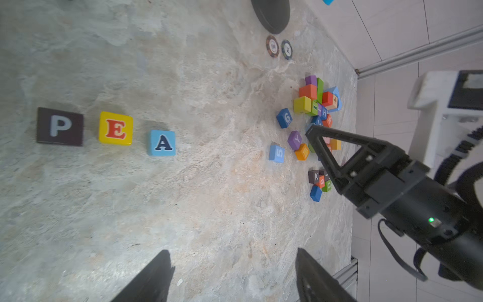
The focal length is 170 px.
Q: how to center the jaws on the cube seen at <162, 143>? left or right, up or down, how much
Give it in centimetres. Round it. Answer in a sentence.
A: Depth aside, aligning with the cube seen at <162, 143> needs a move of 9 cm left and 1 cm up.
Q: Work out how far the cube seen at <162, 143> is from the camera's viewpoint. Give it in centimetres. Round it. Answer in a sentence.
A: As far as I can tell, the cube seen at <162, 143> is 20 cm from the camera.
